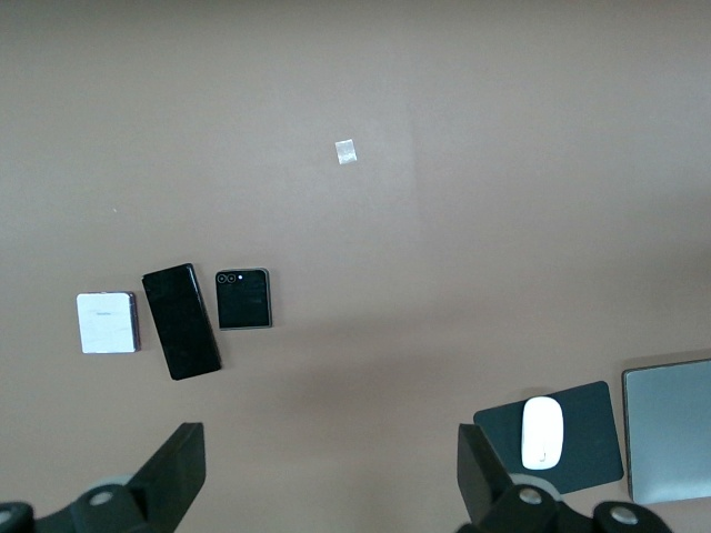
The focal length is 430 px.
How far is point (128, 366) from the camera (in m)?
0.620
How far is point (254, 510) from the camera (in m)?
0.650
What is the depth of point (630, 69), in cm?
58.2
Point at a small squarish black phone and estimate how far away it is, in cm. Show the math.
Pixel: (242, 289)
Endpoints: (241, 270), (245, 327)
Size in pixels = √((245 - 241)² + (327 - 270)²) = 57 px
Actual size ≈ 8.2 cm
Depth = focal length × actual size / size in pixels = 430 × 8.2 / 57 = 61.9 cm
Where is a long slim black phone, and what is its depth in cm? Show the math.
Pixel: (173, 294)
Endpoints: (166, 269), (197, 374)
Size in pixels = √((197 - 166)² + (374 - 269)²) = 109 px
Actual size ≈ 15.7 cm
Depth = focal length × actual size / size in pixels = 430 × 15.7 / 109 = 61.9 cm
